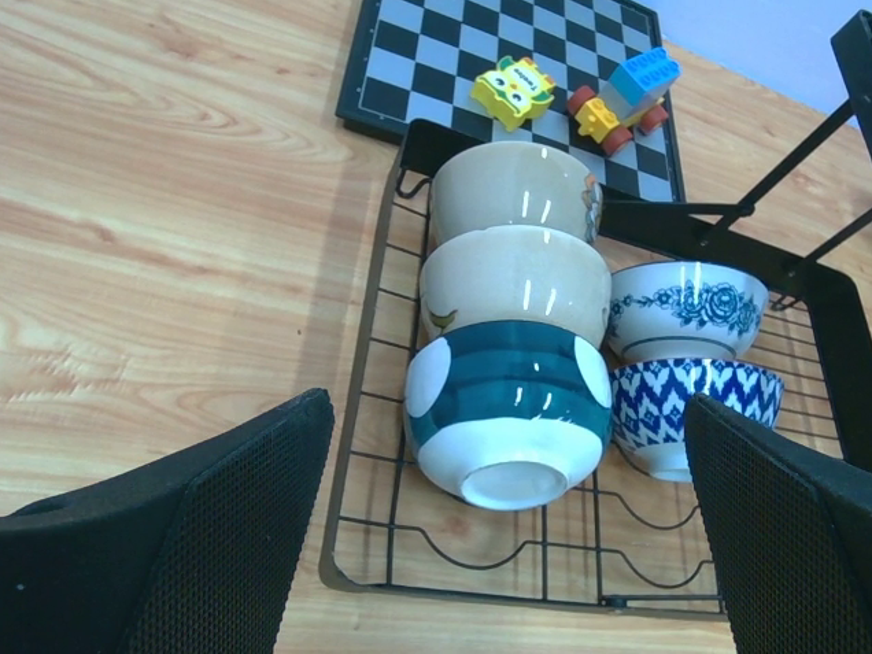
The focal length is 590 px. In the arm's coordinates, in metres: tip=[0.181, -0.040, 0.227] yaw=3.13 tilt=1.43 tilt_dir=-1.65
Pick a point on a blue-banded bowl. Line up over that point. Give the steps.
Blue-banded bowl: at (507, 407)
Going straight down, the gripper lands at: (347, 551)
Error right in the picture ≈ 0.045 m
Error up in the picture ≈ 0.050 m
Picture right, in the arm's axes = (cos(yaw), sin(yaw)) = (cos(3.13), sin(3.13)) = (-1.000, 0.012)
Picture up, in the arm's axes = (-sin(yaw), cos(yaw)) = (-0.012, -1.000)
Move = error right * picture right + error up * picture up = 0.045 * (-1.000, 0.012) + 0.050 * (-0.012, -1.000) = (-0.046, -0.049) m
Goal = tip + move = (0.181, -0.040) + (-0.046, -0.049) = (0.135, -0.089) m
Length of the move = sqrt((-0.046)^2 + (-0.049)^2) = 0.067 m
Lined up before moving (within 0.02 m)? 0.067 >= 0.02, so no
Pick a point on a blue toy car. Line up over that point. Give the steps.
Blue toy car: at (621, 95)
Going straight down, the gripper lands at: (347, 551)
Error right in the picture ≈ 0.159 m
Error up in the picture ≈ 0.372 m
Picture right, in the arm's axes = (cos(yaw), sin(yaw)) = (cos(3.13), sin(3.13)) = (-1.000, 0.012)
Picture up, in the arm's axes = (-sin(yaw), cos(yaw)) = (-0.012, -1.000)
Move = error right * picture right + error up * picture up = 0.159 * (-1.000, 0.012) + 0.372 * (-0.012, -1.000) = (-0.163, -0.370) m
Goal = tip + move = (0.181, -0.040) + (-0.163, -0.370) = (0.018, -0.410) m
Length of the move = sqrt((-0.163)^2 + (-0.370)^2) = 0.404 m
Lined up before moving (within 0.02 m)? 0.404 >= 0.02, so no
